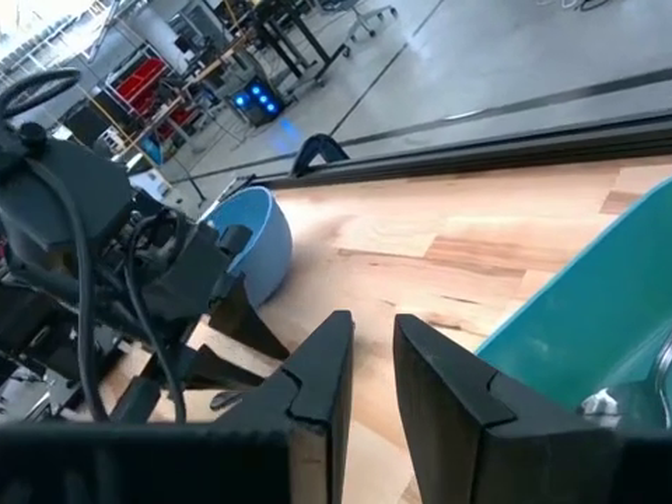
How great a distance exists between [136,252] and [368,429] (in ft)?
0.592

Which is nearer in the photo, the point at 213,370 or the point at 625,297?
the point at 625,297

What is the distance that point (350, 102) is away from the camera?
12.449ft

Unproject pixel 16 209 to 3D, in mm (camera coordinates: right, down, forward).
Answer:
(-166, -22, 233)

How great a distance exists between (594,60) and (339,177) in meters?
1.996

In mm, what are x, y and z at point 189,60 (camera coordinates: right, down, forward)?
(-1590, -2076, 4911)

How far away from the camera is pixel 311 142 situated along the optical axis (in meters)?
0.622

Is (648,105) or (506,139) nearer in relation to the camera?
(506,139)

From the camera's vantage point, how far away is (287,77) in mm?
5166

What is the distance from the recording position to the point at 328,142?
0.631 m

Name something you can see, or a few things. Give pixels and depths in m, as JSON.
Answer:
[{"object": "teal tray", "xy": [612, 310], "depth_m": 0.195}]

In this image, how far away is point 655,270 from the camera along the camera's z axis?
19.4 centimetres

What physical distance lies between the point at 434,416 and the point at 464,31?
3.692 meters

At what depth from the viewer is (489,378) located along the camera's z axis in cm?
7.0

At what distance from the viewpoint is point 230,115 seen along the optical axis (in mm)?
5453

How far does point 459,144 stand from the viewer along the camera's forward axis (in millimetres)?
401

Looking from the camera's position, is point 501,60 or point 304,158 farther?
point 501,60

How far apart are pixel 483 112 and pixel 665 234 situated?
2294 mm
